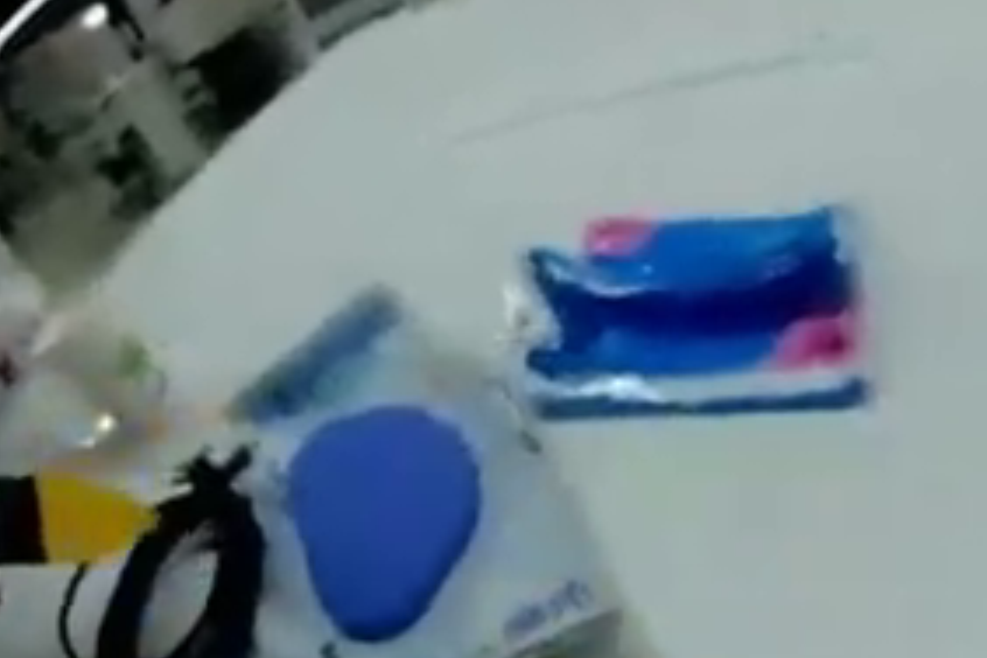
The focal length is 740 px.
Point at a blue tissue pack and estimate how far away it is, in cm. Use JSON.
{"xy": [715, 309], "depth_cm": 26.7}
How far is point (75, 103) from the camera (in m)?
3.574
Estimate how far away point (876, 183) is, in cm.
31.6
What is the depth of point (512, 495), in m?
0.242
